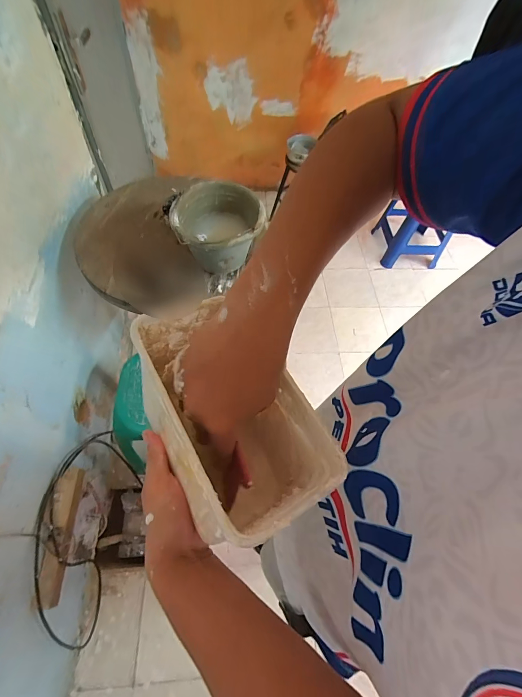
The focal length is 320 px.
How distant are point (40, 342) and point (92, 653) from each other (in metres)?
1.027

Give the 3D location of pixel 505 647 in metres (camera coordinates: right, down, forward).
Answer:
(0.107, 0.131, 0.142)

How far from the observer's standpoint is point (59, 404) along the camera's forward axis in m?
1.009

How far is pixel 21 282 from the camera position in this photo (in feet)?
2.644

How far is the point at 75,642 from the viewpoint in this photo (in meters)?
1.025

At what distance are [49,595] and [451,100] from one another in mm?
1237

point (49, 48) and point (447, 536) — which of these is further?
point (49, 48)

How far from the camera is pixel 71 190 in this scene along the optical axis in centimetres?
115.4

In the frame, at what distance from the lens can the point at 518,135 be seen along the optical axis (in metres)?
0.205

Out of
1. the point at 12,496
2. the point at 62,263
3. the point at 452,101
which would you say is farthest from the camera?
the point at 62,263

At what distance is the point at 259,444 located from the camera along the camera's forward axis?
34.2cm

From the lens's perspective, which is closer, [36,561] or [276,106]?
[36,561]

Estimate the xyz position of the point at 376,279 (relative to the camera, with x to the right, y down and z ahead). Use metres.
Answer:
(0.755, -0.449, 2.094)

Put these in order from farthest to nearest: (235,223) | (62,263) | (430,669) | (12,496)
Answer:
(62,263) → (235,223) → (12,496) → (430,669)

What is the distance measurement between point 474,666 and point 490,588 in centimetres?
3.6

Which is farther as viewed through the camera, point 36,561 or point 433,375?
point 36,561

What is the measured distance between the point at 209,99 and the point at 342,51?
0.907 meters

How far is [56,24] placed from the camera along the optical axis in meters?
0.980

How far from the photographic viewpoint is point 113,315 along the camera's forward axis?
141.7 cm

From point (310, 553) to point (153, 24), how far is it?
102.23 inches

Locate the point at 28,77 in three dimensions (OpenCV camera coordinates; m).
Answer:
(-0.653, -0.762, 0.882)

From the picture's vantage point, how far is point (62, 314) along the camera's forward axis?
1.076 meters

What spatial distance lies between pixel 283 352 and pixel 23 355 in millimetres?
868
